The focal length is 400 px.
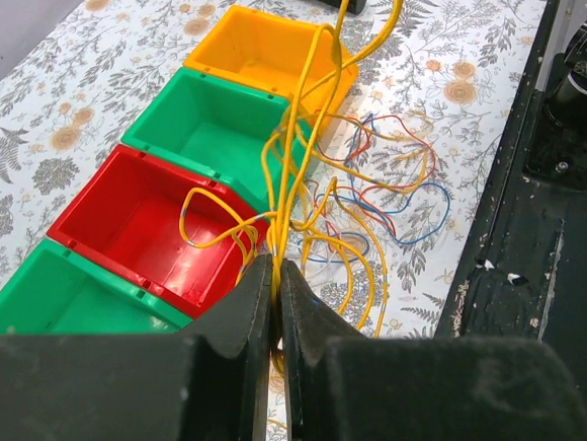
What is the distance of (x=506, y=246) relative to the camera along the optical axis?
0.422 meters

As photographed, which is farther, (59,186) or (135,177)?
(59,186)

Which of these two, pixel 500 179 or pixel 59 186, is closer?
pixel 500 179

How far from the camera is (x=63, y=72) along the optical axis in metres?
0.589

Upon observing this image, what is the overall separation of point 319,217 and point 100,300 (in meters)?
0.254

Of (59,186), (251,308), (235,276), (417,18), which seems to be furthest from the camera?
(417,18)

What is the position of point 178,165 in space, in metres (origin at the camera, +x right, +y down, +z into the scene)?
(-0.116, -0.055, 0.397)

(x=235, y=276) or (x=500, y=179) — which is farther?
(x=500, y=179)

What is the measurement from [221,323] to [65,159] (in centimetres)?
52.5

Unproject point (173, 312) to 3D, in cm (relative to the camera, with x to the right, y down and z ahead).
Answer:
(-10.5, 8.1, 34.5)

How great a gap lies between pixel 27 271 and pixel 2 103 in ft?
1.175

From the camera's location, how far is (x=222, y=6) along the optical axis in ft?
2.066

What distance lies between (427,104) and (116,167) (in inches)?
15.02

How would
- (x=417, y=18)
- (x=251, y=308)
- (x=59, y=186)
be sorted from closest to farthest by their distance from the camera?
(x=251, y=308) → (x=59, y=186) → (x=417, y=18)

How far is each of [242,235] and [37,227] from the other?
0.884ft

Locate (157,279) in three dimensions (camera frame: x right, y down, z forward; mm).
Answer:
(-147, 64, 425)

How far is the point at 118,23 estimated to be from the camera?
0.631 meters

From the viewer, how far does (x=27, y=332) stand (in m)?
0.379

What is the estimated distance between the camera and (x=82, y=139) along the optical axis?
1.725 feet

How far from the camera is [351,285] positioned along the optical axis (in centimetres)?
40.9

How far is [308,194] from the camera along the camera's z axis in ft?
1.502

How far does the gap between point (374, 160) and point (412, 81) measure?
0.452ft

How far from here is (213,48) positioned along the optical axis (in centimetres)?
48.5
